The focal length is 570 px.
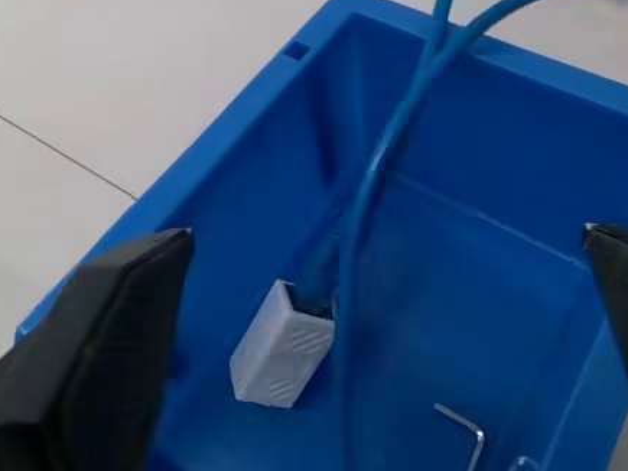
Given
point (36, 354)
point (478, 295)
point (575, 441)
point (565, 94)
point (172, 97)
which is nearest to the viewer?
point (36, 354)

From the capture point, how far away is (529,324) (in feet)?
0.669

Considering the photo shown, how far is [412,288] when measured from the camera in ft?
0.697

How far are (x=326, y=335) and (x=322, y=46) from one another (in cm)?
9.2

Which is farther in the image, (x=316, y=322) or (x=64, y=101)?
(x=64, y=101)

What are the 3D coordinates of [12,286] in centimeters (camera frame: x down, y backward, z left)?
(2.1, -23.8, 12.3)

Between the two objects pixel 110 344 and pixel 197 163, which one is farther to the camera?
pixel 197 163

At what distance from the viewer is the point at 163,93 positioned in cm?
28.0

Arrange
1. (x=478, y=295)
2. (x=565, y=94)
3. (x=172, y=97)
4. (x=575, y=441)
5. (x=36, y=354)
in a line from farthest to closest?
(x=172, y=97), (x=478, y=295), (x=565, y=94), (x=575, y=441), (x=36, y=354)

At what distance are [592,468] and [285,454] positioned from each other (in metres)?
0.103

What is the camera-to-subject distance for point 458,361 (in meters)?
0.200

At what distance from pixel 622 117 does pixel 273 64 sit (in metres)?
0.102

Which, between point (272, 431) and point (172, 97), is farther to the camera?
point (172, 97)

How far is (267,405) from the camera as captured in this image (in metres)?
0.192

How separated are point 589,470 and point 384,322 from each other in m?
0.099

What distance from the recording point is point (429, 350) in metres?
0.202

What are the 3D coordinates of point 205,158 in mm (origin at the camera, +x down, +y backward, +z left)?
(-22, -161, 30)

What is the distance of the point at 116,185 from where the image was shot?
0.843ft

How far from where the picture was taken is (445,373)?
7.82 inches

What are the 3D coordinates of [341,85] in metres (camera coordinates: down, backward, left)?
(-0.051, -0.194, -0.010)

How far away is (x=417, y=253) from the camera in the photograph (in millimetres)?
218

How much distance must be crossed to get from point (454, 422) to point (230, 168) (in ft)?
0.362

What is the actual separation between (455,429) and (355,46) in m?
0.131
